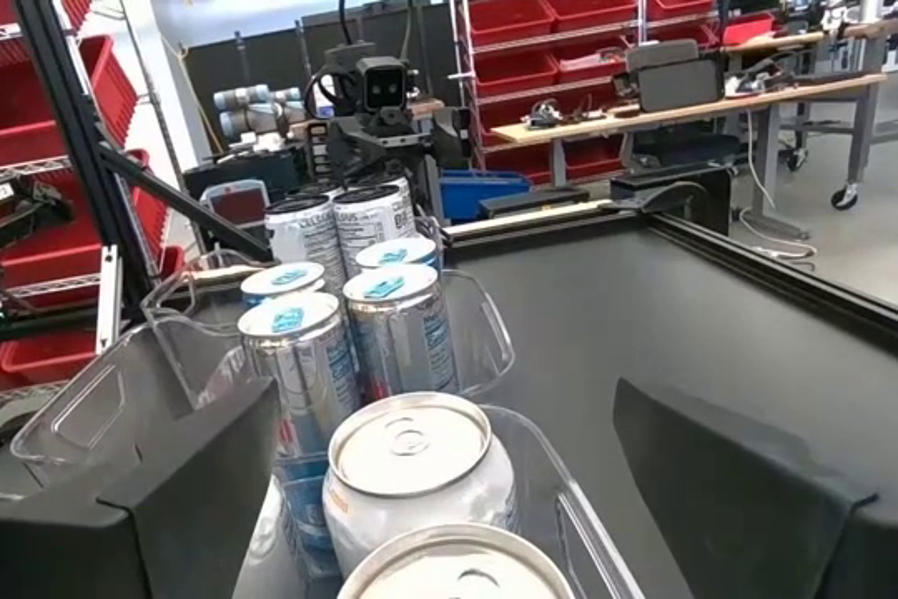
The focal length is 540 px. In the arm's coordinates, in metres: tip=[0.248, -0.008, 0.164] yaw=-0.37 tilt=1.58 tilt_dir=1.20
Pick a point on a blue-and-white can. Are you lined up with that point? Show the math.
Blue-and-white can: at (398, 310)
Spot straight below the gripper: (480, 585)
Error right in the image ≈ -0.017 m
Error up in the image ≈ 0.161 m
Image right, in the arm's axes = (cos(yaw), sin(yaw)) = (cos(-0.37), sin(-0.37)) = (0.932, -0.362)
Image up, in the arm's axes = (-sin(yaw), cos(yaw)) = (0.362, 0.932)
Move = error right · image right + error up · image up = -0.017 · (0.932, -0.362) + 0.161 · (0.362, 0.932) = (0.042, 0.156) m
New position = tip + move = (0.248, -0.008) + (0.042, 0.156) = (0.290, 0.148) m
Distance to move = √(0.042² + 0.156²) = 0.162 m
Lined up (within 0.02 m)? 0.162 ≥ 0.02, so no
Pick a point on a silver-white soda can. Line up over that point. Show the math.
Silver-white soda can: at (449, 559)
Spot straight below the gripper: (480, 585)
Error right in the image ≈ -0.006 m
Error up in the image ≈ 0.008 m
Image right, in the arm's axes = (cos(yaw), sin(yaw)) = (cos(-0.37), sin(-0.37)) = (0.932, -0.362)
Image up, in the arm's axes = (-sin(yaw), cos(yaw)) = (0.362, 0.932)
Move = error right · image right + error up · image up = -0.006 · (0.932, -0.362) + 0.008 · (0.362, 0.932) = (-0.003, 0.010) m
New position = tip + move = (0.248, -0.008) + (-0.003, 0.010) = (0.245, 0.002) m
Distance to move = √((-0.003)² + 0.010²) = 0.010 m
Already lined up (within 0.02 m)? 0.010 < 0.02, so yes
